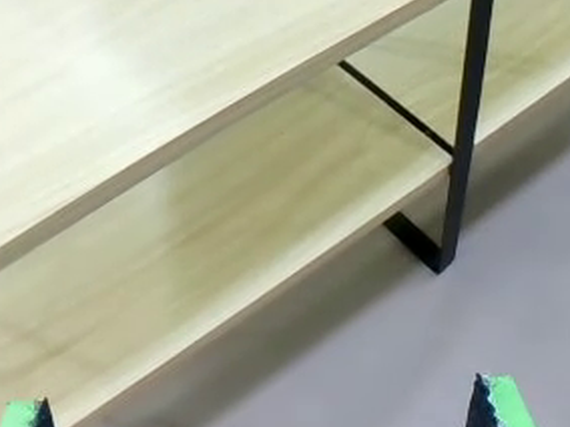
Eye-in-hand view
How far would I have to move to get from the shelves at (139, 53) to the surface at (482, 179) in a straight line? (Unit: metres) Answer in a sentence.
A string stretched from the shelves at (139, 53) to the surface at (482, 179) would measure 0.449 metres.
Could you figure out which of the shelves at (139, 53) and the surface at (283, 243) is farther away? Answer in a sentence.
Given the shelves at (139, 53) and the surface at (283, 243), the farther one from the lens is the surface at (283, 243).
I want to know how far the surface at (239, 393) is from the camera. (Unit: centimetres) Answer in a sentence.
The surface at (239, 393) lies at roughly 61.9 centimetres from the camera.
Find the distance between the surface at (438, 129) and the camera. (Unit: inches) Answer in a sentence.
The surface at (438, 129) has a depth from the camera of 22.2 inches.
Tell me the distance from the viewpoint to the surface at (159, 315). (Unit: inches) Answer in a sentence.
From where the picture was taken, the surface at (159, 315) is about 19.2 inches away.
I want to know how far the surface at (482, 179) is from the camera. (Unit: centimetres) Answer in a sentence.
The distance from the camera to the surface at (482, 179) is 72.7 centimetres.
